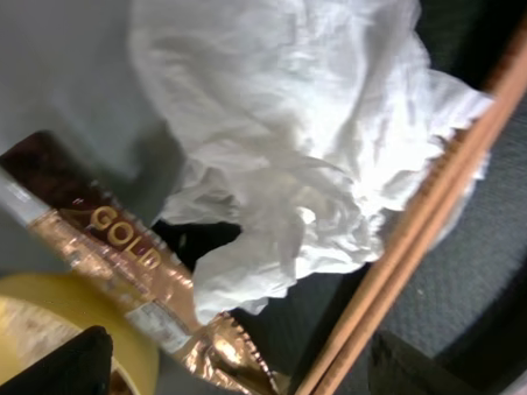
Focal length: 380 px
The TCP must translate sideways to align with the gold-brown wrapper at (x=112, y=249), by 4.8cm to the left.
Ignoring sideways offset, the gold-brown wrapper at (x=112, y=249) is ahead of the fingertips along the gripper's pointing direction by 5.4cm.
